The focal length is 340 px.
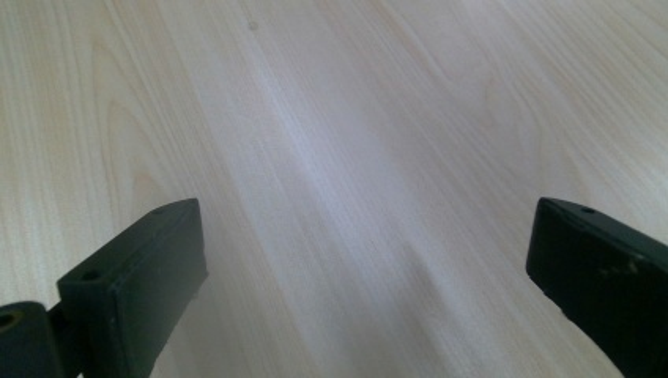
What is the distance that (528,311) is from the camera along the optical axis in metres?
0.142

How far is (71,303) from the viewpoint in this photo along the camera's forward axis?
2.25 inches

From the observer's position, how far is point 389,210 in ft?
0.507

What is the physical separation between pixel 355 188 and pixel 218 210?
6.2cm

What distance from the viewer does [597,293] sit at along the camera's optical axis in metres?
0.072

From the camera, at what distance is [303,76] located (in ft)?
0.582

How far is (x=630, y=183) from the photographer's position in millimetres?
165

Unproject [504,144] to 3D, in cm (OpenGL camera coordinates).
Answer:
(8.5, 2.2, -16.9)

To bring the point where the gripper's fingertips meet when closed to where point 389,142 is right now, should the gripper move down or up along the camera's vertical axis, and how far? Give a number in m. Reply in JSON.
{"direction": "up", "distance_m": 0.029}

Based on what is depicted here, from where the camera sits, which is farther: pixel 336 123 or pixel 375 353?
pixel 336 123

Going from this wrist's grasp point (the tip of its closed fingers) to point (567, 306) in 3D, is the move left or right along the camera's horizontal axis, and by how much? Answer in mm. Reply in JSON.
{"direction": "right", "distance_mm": 47}

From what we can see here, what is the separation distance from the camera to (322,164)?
0.527 feet

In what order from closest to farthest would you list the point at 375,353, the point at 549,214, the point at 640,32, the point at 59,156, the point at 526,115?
the point at 549,214 < the point at 375,353 < the point at 59,156 < the point at 526,115 < the point at 640,32

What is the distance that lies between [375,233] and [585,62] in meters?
0.157

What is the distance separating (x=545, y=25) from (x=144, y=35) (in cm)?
22.6

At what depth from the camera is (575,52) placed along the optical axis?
0.629 ft

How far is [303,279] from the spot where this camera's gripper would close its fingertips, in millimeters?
48

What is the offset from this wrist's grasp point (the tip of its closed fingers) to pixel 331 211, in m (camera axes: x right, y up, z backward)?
(-0.010, -0.004, -0.041)

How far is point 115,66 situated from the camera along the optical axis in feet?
0.571

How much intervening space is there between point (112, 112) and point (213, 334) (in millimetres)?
116

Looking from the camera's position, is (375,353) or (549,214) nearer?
(549,214)

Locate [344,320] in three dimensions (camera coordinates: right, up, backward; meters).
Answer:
(0.004, -0.053, -0.138)

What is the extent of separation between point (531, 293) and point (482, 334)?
0.028m

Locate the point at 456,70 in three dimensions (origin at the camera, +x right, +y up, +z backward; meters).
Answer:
(0.066, 0.064, -0.184)

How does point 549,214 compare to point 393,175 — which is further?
point 393,175

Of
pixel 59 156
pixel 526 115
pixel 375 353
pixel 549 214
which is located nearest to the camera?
pixel 549 214

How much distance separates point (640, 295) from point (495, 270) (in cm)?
8.7
